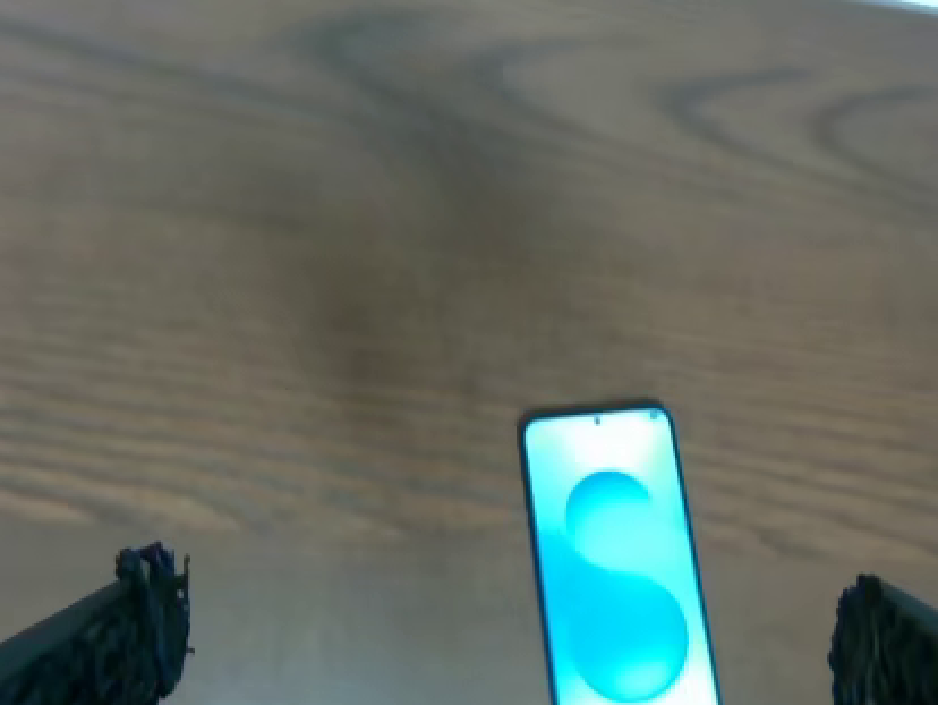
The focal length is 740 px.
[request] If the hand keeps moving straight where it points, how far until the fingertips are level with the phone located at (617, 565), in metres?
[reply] 0.189 m
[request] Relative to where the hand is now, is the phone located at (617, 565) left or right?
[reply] Right
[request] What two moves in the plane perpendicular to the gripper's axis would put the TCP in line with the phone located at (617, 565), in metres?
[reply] 0.050 m to the right, 0.157 m down
